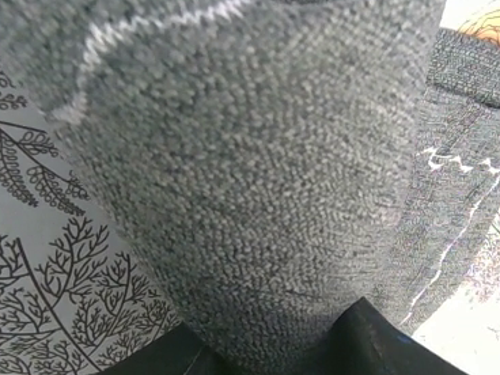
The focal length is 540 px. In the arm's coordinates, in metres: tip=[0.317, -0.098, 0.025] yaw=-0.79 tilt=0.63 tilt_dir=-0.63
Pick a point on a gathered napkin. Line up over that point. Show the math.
Gathered napkin: pixel (243, 95)
Spot straight below the gripper: (271, 272)
Gap right in the picture ≈ -0.024 m
Gap up in the picture ≈ 0.083 m
Picture right, in the arm's axes = (cos(yaw), sin(yaw)) = (cos(-0.79), sin(-0.79)) = (0.704, -0.710)
Picture up, in the arm's axes = (-sin(yaw), cos(yaw)) = (0.710, 0.704)
Move = gap right × picture right + gap up × picture up = -0.024 × (0.704, -0.710) + 0.083 × (0.710, 0.704) = (0.042, 0.075) m
Target = tip + move = (0.317, -0.098) + (0.042, 0.075) = (0.359, -0.023) m
Distance to move = √(0.042² + 0.075²) = 0.086 m
Lined up already (within 0.02 m)? 0.086 ≥ 0.02, so no
